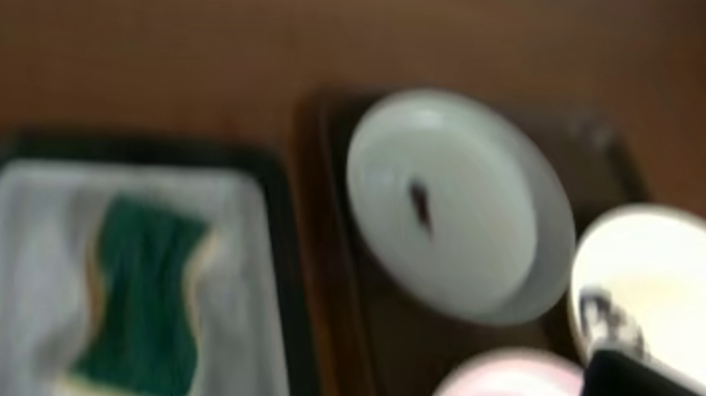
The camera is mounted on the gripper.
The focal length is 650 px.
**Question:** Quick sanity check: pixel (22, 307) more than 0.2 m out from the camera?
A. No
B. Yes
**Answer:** B

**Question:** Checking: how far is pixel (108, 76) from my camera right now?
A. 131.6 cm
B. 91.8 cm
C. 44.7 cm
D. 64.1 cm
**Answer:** C

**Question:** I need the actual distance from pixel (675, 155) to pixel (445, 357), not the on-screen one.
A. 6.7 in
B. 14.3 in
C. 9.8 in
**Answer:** B

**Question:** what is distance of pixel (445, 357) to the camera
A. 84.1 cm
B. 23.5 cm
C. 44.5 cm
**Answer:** C

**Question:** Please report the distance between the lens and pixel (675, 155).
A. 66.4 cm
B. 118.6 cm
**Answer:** A

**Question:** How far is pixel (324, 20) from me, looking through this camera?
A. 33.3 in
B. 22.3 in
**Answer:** B

